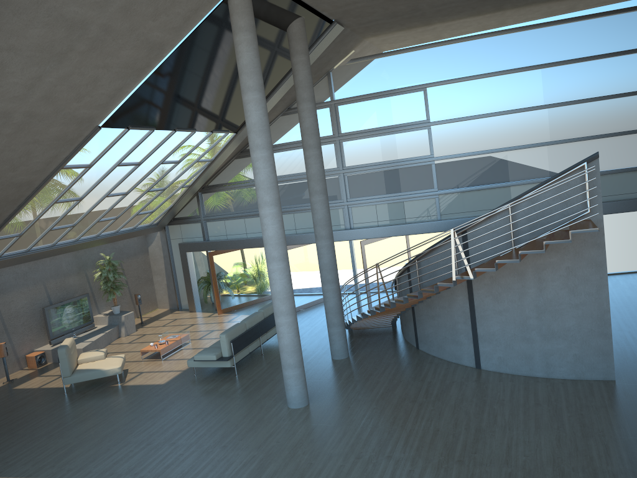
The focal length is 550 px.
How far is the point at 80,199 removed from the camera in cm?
1215

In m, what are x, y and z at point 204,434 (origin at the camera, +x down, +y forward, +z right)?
(3.14, 8.87, -1.83)

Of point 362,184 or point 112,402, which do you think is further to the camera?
point 362,184

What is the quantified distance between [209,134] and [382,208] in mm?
4923

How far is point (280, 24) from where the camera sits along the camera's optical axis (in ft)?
34.5

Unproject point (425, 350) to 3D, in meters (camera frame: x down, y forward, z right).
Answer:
(2.27, 11.23, 2.18)

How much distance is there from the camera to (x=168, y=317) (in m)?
17.7

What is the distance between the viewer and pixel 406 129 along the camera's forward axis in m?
14.3

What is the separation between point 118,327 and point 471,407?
434 inches

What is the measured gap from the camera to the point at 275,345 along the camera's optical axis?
13.2 meters

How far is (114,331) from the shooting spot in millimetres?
15711

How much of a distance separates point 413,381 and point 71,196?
804 cm

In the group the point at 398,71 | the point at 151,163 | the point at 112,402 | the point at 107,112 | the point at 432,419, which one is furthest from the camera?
the point at 398,71

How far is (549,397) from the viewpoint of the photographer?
28.0ft

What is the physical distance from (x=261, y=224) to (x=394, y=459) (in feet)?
13.5

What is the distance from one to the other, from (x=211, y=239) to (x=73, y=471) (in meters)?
9.76

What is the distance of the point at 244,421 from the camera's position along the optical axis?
30.0 feet

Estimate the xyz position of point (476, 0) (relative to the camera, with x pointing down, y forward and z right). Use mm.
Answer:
(-5175, 11997, 3429)

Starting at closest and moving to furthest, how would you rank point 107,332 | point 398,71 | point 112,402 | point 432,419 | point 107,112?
point 432,419 → point 107,112 → point 112,402 → point 398,71 → point 107,332

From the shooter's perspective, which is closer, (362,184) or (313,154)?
(313,154)

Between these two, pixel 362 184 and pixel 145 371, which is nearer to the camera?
pixel 145 371

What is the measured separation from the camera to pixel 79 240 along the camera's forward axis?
14542mm

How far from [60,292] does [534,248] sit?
12.7 m
